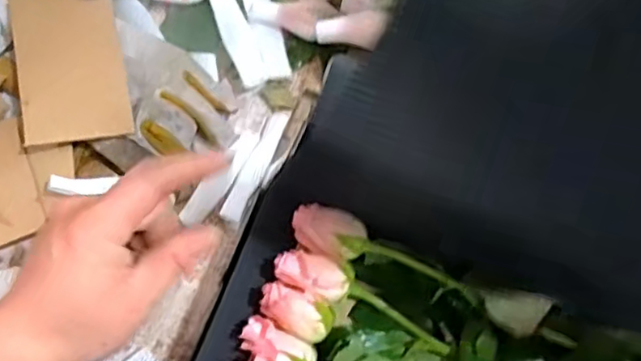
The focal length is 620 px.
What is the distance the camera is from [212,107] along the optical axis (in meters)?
0.465

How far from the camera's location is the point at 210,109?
0.463m

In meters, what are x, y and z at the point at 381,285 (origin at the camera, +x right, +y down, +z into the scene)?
(0.035, 0.067, 0.421)

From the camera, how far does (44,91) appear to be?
42.4 cm

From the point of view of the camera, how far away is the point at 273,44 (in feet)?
1.639

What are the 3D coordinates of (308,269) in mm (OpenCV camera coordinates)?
(-10, 54, 388)

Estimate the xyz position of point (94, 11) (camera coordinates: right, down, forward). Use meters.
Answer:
(-0.178, -0.134, 0.464)

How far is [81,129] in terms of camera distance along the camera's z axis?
432 millimetres

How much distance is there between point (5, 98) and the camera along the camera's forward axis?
437 millimetres

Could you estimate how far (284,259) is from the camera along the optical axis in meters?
0.391

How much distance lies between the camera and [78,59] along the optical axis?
44.7 cm

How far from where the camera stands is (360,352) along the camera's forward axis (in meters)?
0.377

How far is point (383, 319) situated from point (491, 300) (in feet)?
0.263

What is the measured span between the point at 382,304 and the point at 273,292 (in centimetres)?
6.9
